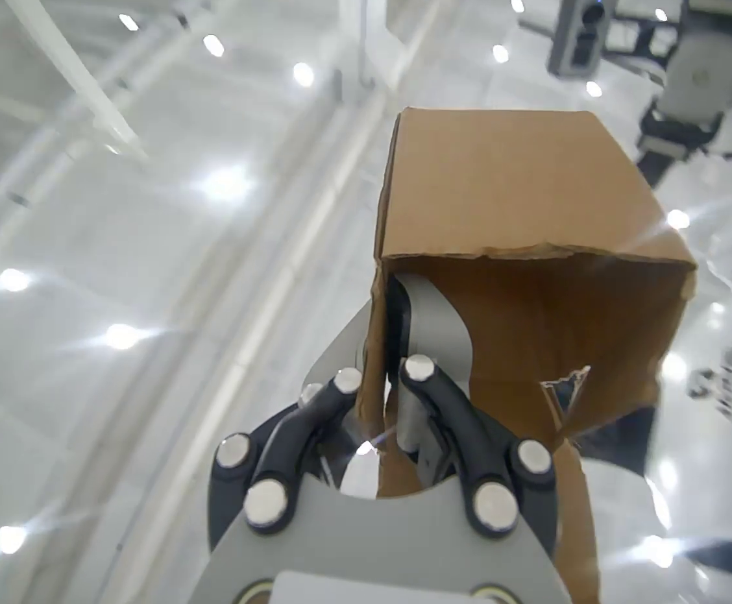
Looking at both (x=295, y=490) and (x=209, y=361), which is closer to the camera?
(x=295, y=490)

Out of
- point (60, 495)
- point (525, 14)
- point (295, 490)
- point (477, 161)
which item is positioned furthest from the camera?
point (525, 14)

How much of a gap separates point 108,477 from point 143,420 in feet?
2.297

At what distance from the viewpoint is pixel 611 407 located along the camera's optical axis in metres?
0.103

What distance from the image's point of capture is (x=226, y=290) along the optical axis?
4161mm

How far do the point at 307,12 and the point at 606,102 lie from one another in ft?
15.627

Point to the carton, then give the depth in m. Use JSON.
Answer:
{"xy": [523, 185], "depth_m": 0.093}

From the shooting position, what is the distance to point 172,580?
11.174 feet

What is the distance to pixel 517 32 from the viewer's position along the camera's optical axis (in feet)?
15.272

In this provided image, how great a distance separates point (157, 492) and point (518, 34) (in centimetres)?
807.9

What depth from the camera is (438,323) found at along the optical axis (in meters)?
0.094

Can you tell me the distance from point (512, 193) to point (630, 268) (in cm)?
4.8

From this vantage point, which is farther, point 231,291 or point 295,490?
point 231,291

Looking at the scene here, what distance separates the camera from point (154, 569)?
3.440 metres

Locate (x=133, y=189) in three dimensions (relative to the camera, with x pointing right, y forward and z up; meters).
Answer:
(-2.993, 3.971, 1.462)

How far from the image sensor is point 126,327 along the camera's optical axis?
3.625 meters

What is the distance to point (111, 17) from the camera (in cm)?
375.1

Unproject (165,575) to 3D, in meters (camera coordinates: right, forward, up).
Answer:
(-2.288, 3.434, -3.130)
